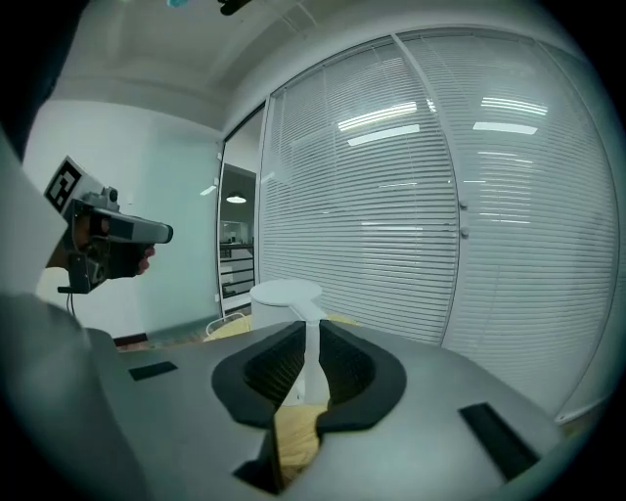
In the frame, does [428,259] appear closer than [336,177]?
Yes

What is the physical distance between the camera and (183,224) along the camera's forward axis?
1277 mm

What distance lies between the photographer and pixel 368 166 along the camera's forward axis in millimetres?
600

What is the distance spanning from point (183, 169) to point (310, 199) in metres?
1.586

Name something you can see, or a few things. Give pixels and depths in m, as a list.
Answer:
- kettle (284,298): 0.207 m

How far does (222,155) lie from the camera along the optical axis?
5.076ft

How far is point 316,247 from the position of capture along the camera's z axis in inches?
30.23

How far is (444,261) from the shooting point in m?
0.438

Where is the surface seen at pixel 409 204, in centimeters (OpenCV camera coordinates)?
(38.1, -16.4, 51.0)

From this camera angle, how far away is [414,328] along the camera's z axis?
49.2 cm

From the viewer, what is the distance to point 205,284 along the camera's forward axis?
1.484 meters

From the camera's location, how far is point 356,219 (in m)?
0.643

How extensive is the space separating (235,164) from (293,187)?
1.661m

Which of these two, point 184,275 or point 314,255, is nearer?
point 314,255

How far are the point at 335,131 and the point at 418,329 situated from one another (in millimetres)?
1031

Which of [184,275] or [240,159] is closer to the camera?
[184,275]

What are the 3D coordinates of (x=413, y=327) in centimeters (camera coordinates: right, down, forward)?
(41.4, 33.2, 49.4)

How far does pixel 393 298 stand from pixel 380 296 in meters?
0.058
